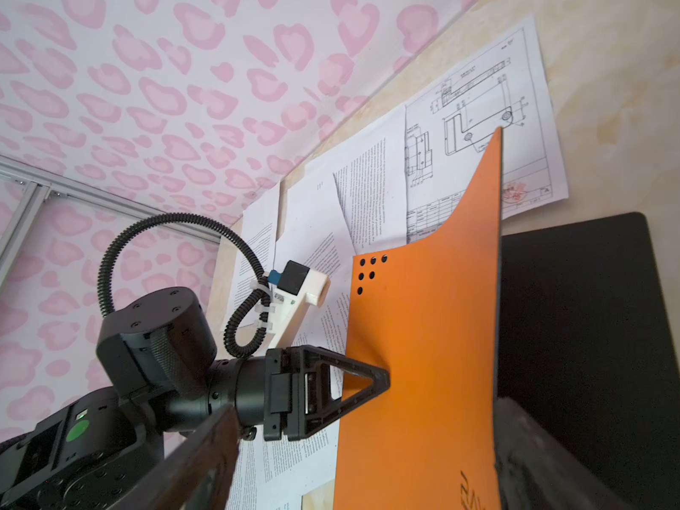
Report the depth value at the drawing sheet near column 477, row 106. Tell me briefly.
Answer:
29.3 centimeters.
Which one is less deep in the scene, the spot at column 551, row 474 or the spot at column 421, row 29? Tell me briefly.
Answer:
That would be the spot at column 551, row 474.
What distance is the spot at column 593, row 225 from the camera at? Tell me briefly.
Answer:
Somewhere near 19.0 centimeters.
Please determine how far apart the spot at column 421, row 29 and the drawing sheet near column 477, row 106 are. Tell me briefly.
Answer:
Best guess: 19.1 centimeters.
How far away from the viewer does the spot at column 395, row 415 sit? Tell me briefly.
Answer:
I'd estimate 22.2 centimeters.
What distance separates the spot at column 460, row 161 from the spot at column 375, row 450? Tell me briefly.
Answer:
Approximately 26.8 centimeters.
